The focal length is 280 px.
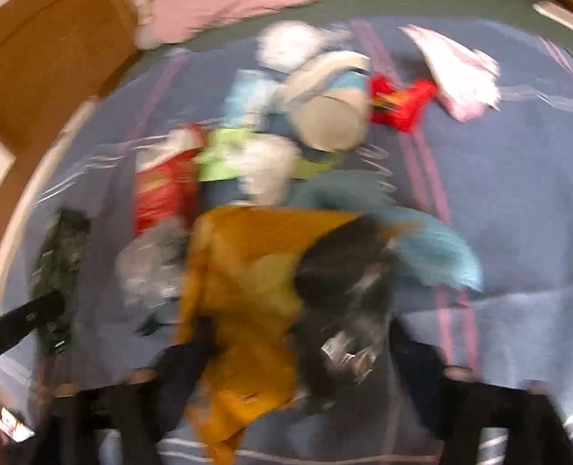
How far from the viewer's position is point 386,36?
326 millimetres

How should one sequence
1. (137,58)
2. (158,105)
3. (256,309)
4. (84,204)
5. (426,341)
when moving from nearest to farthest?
(256,309) < (426,341) < (84,204) < (158,105) < (137,58)

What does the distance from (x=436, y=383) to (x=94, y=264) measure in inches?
11.97

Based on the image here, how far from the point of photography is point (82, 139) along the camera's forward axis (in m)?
0.454

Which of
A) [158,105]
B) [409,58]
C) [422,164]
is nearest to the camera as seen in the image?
[422,164]

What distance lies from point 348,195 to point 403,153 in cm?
7.9

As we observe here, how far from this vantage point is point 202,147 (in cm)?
22.1

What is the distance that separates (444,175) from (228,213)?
0.160 metres

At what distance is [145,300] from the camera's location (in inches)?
5.95

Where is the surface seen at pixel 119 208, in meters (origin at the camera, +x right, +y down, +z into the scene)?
(-0.186, -0.029, 0.274)

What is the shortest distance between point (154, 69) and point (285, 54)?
0.364 metres

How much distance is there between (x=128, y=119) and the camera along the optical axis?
1.311 feet

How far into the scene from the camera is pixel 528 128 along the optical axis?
18.1cm

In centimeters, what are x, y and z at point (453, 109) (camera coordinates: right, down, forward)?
(14.4, -11.1, 19.9)

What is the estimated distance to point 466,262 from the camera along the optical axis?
0.132 meters

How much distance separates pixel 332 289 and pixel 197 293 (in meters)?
0.056

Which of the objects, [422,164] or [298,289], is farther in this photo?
[422,164]

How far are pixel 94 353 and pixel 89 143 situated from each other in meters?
0.409

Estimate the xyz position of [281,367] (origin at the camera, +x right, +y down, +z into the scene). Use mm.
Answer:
(-2, 47, 92)

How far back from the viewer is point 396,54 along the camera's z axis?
0.291m

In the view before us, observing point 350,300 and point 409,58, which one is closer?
point 350,300

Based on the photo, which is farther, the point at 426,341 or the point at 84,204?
the point at 84,204

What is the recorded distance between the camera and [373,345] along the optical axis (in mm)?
90
